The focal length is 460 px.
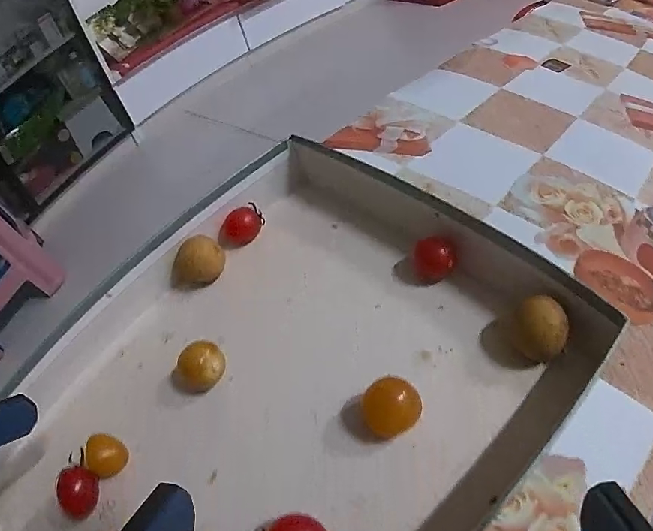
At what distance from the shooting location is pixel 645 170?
0.815 ft

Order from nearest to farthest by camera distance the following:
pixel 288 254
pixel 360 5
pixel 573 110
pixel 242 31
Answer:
pixel 288 254 → pixel 573 110 → pixel 242 31 → pixel 360 5

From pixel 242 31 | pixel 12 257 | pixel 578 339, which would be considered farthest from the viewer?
pixel 242 31

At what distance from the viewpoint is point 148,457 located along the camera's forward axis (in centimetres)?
19.0

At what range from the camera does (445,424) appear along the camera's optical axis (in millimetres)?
172

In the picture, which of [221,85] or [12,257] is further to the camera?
[221,85]

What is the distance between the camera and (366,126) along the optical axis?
32.3 cm

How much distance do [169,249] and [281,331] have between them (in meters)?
0.083

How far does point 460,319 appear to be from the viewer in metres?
0.202

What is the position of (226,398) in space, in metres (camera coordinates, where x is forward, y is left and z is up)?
(0.202, 0.047, -0.059)

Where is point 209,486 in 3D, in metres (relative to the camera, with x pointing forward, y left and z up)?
(0.175, 0.052, -0.090)

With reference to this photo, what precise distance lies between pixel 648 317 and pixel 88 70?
1.712 metres

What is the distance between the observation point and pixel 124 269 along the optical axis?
0.234m

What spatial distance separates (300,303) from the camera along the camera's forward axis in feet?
0.749

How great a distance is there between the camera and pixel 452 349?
193 mm

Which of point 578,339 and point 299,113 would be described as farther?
point 299,113

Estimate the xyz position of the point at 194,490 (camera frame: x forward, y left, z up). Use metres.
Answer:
(0.175, 0.060, -0.093)

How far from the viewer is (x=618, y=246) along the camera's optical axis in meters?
0.214

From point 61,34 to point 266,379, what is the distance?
1.600 m

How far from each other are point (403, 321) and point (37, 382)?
0.200 m

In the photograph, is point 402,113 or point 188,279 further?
point 402,113

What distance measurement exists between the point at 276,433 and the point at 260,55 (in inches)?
74.78

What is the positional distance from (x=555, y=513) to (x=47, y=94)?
5.711 feet
